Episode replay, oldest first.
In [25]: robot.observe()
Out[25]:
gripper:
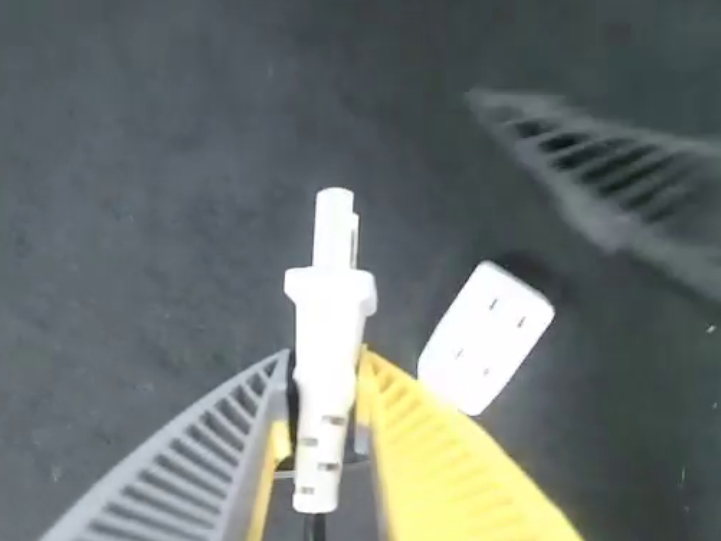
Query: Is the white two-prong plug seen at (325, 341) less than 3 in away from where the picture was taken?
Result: no
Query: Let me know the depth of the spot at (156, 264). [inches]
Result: 10.7
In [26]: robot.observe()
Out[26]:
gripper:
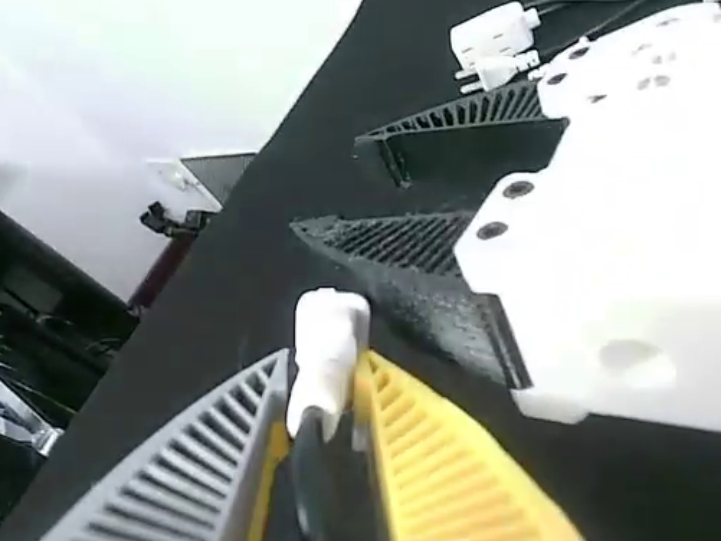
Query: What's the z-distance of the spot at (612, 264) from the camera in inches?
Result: 4.1
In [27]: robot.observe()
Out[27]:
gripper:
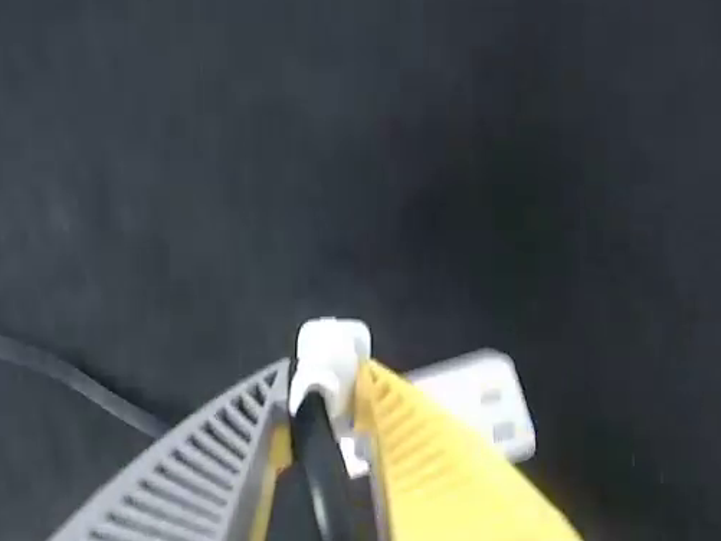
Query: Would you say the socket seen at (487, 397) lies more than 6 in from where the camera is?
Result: yes
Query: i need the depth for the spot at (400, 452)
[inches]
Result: 4.0
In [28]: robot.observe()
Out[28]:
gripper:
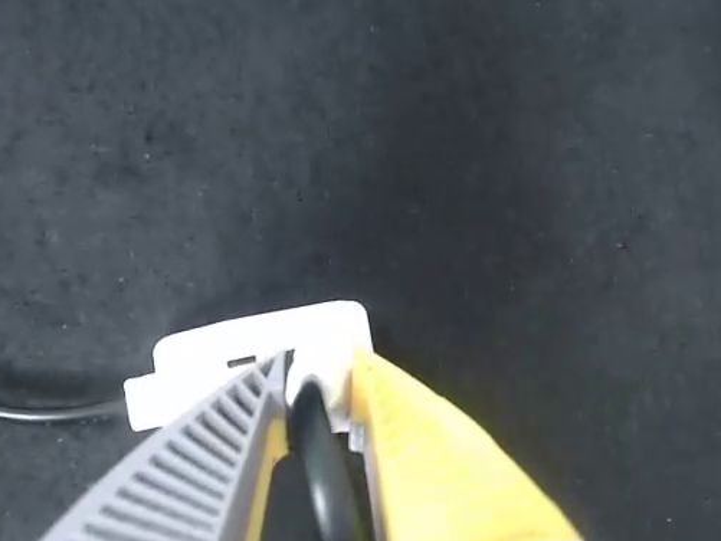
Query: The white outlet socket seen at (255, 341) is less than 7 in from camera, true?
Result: yes
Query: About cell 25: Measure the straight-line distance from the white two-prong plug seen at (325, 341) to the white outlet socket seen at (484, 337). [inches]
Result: 5.1
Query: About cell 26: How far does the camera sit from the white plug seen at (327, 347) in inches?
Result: 5.0
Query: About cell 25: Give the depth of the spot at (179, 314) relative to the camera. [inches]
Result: 10.9
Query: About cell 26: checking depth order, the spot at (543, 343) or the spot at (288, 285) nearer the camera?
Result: spot at (543, 343)
